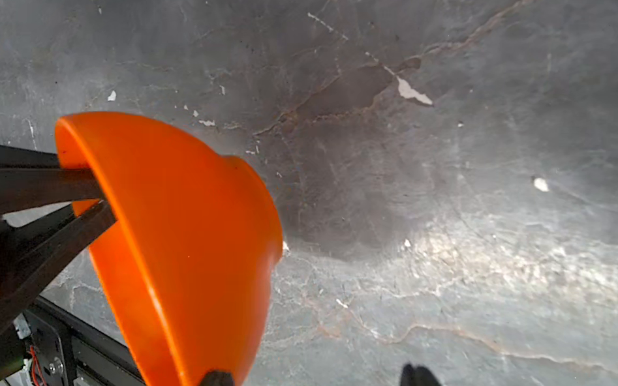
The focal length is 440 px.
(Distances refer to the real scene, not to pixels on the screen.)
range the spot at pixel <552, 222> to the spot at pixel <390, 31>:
9 cm
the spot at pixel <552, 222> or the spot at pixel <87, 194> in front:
the spot at pixel <552, 222>
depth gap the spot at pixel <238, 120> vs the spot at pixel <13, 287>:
5 cm
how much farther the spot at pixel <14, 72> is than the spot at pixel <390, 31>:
22 cm
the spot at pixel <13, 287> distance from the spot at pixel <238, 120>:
12 cm
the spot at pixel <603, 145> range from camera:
13 cm
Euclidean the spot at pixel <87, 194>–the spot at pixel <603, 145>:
19 cm
